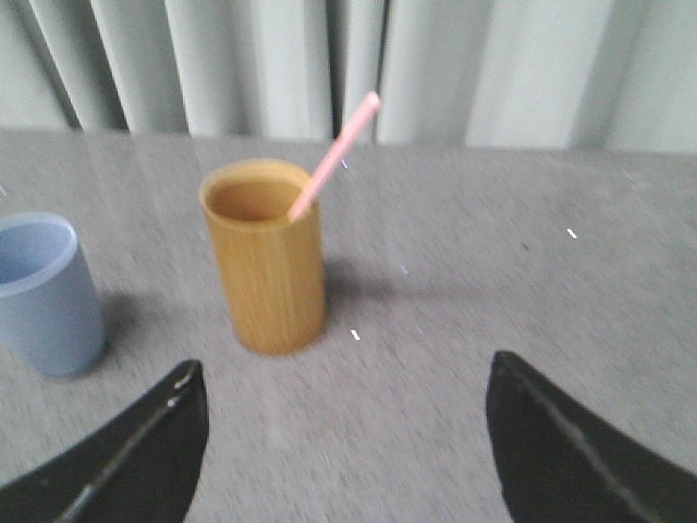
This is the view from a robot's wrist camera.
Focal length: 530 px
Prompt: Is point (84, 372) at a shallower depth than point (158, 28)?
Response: Yes.

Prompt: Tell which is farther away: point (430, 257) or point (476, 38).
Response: point (476, 38)

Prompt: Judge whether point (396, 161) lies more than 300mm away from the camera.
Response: Yes.

